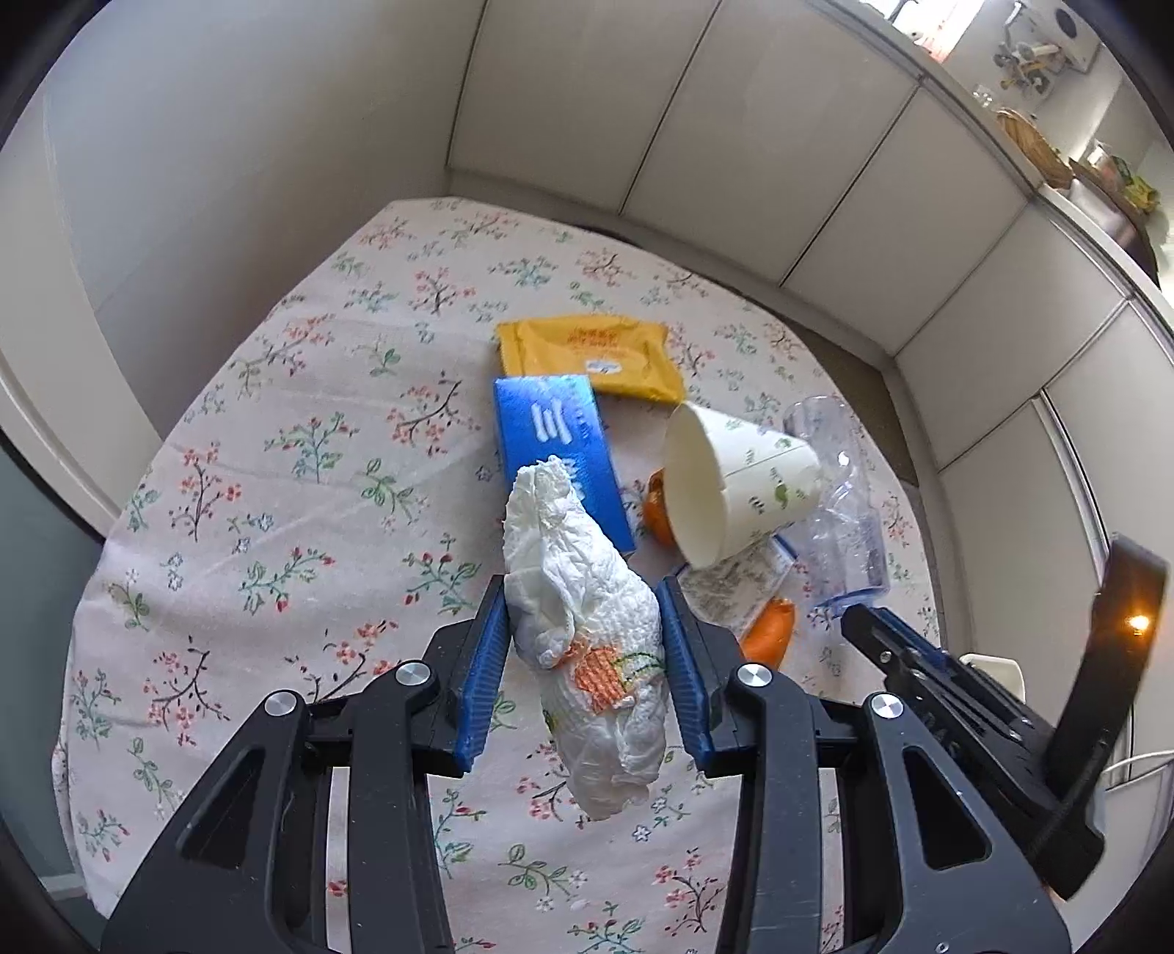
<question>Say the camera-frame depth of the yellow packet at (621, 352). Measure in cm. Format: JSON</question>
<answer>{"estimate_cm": 30.3}</answer>
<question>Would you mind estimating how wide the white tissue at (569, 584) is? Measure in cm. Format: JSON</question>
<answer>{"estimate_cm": 3.6}</answer>
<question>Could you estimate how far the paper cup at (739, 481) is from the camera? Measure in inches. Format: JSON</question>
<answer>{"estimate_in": 8.3}</answer>
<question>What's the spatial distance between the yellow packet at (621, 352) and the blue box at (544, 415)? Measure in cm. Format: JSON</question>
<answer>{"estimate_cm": 10.2}</answer>
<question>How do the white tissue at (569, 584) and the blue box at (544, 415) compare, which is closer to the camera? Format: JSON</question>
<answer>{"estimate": "white tissue"}</answer>
